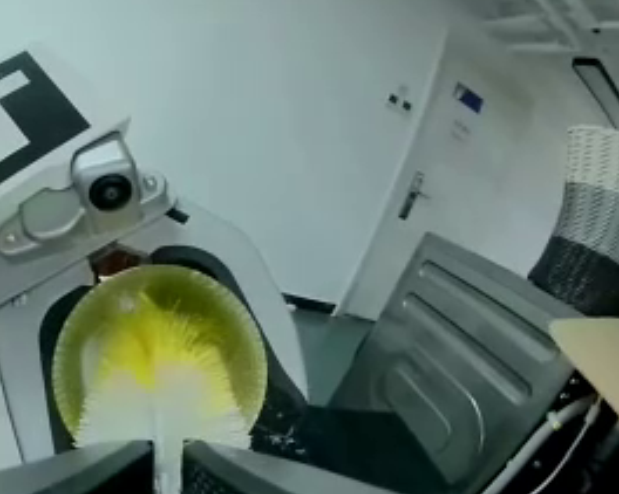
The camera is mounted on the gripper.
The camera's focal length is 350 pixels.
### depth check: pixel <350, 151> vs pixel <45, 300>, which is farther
pixel <350, 151>

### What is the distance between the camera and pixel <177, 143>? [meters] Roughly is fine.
1.8

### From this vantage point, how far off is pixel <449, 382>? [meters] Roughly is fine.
0.8

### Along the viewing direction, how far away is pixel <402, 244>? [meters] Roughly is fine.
2.7

